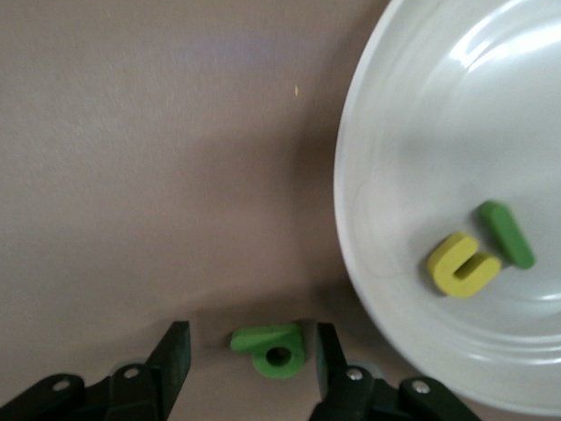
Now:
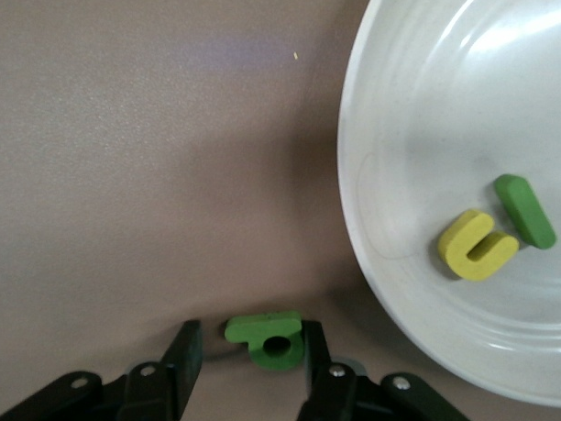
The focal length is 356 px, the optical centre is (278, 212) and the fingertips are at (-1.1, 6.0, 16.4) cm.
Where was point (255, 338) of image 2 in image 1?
[259, 348]
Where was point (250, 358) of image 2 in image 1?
[253, 365]
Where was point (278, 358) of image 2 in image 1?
[279, 367]
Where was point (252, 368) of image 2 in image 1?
[254, 374]
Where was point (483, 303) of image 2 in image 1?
[469, 317]
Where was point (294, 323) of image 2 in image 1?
[295, 335]
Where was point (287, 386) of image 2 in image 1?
[288, 393]
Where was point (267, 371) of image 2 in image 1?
[269, 378]
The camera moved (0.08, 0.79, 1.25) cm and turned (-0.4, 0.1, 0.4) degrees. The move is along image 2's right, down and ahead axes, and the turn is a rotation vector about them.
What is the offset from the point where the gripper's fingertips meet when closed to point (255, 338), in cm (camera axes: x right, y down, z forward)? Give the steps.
Match in image 1: (259, 348)
Lens distortion: small
Without the rotation = (259, 348) rotated by (0.4, -0.1, -0.4) degrees = (259, 345)
Disparity in y = 345 − 338 = 7 px, too small to triangulate
Depth by eye ≈ 14.7 cm
Right of the camera = (x − centre x) × depth / focal length = (255 − 278) × 14.7 / 356 = -0.9 cm
Down from the camera = (y − centre y) × depth / focal length = (338 − 212) × 14.7 / 356 = 5.2 cm
Offset = (right, down, depth) − fingertips = (-0.9, 5.2, 14.7) − (-1.1, 6.0, 16.4) = (0.2, -0.8, -1.7) cm
Would closing now pinch that exact spot? yes
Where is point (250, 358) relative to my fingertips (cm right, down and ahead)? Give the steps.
Match in image 1: (253, 365)
Lens distortion: small
Without the rotation = (253, 365) rotated by (0.4, -0.1, -0.4) degrees = (254, 362)
Disparity in x = 254 − 250 = 4 px, too small to triangulate
Depth by eye ≈ 14.9 cm
Right of the camera = (x − centre x) × depth / focal length = (250 − 278) × 14.9 / 356 = -1.2 cm
Down from the camera = (y − centre y) × depth / focal length = (358 − 212) × 14.9 / 356 = 6.1 cm
Offset = (right, down, depth) − fingertips = (-1.2, 6.1, 14.9) − (-1.1, 6.0, 16.4) = (-0.1, 0.1, -1.5) cm
Would closing now pinch that exact spot? yes
